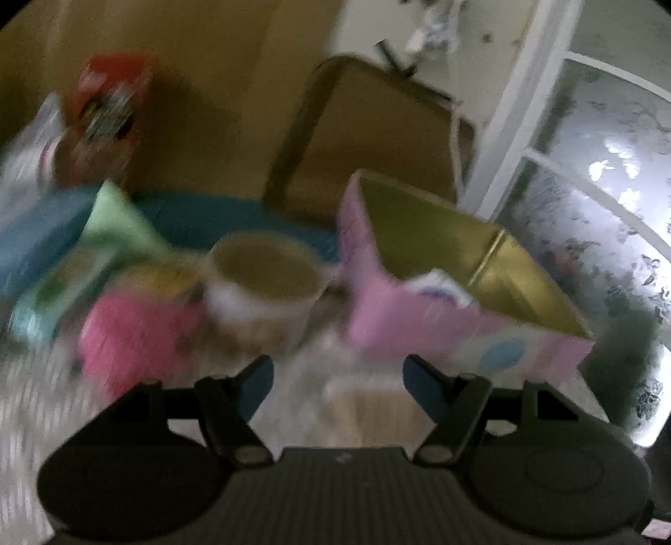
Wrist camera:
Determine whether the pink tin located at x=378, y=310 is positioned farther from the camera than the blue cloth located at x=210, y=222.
no
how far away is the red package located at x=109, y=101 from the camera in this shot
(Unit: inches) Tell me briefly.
Roughly 8.7 inches from the viewpoint.
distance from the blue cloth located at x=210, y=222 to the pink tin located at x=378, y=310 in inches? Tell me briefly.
That's roughly 8.8 inches.
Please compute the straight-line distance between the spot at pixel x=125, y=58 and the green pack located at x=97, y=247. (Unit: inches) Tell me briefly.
Somewhere around 8.9 inches.
